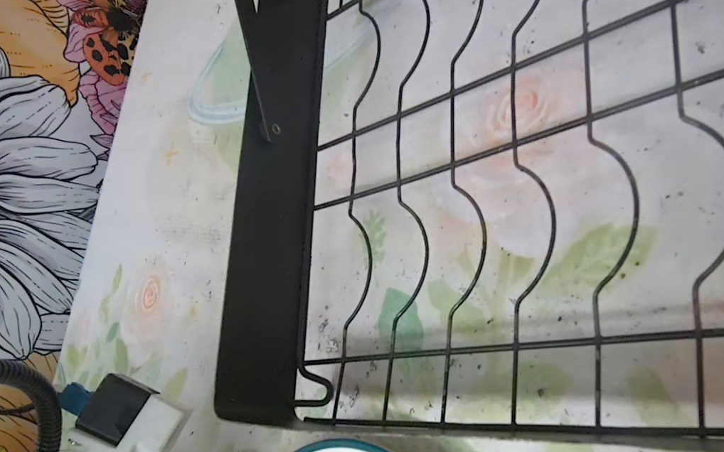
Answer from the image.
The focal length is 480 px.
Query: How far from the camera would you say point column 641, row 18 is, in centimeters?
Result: Maybe 20 centimeters.
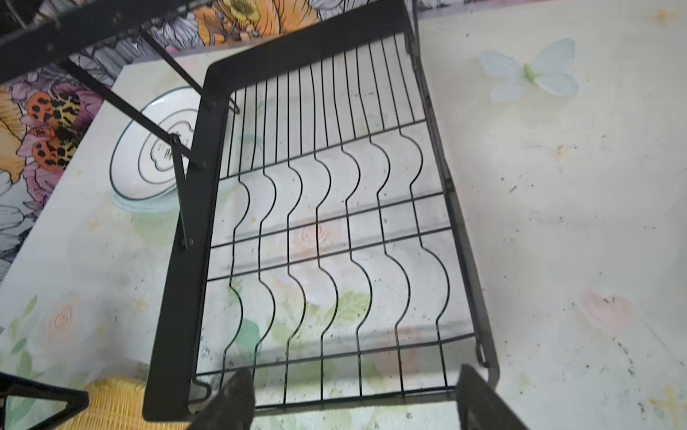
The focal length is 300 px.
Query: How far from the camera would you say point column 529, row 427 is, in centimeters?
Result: Maybe 23 centimeters.
